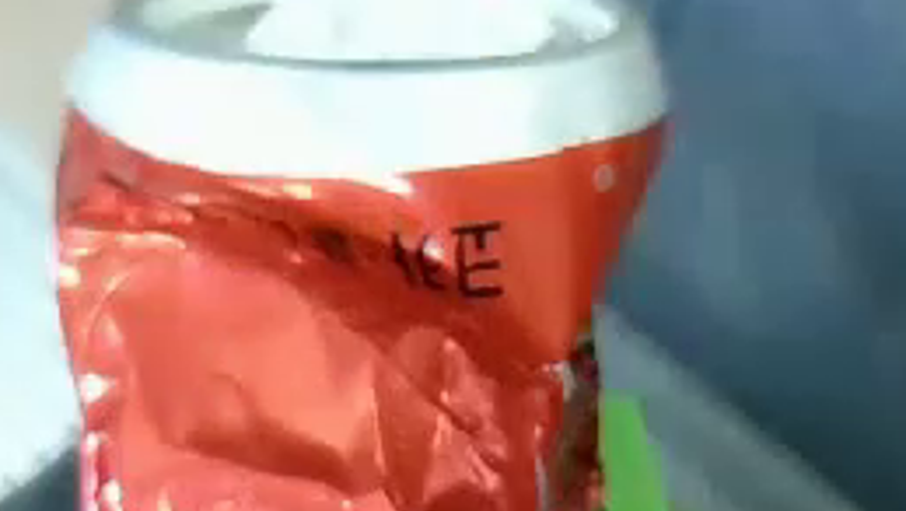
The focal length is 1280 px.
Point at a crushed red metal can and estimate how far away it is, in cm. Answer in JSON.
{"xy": [355, 173], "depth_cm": 10.3}
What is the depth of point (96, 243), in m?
0.111
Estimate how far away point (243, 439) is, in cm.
10.8
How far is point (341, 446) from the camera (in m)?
0.106
